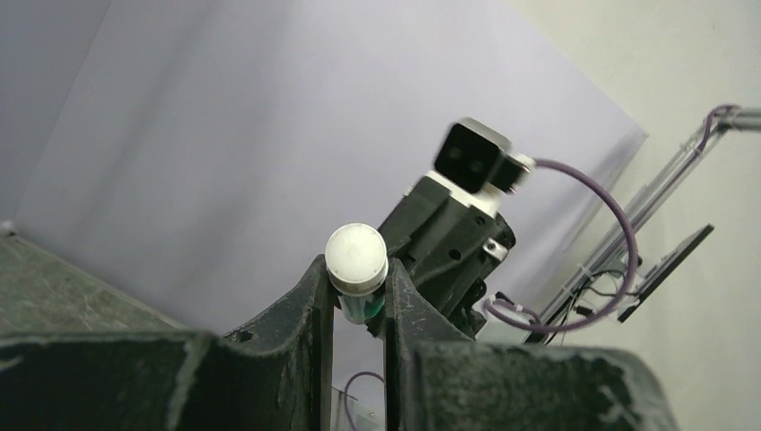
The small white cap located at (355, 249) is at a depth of 10.8cm.
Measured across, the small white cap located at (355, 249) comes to 1.7cm.
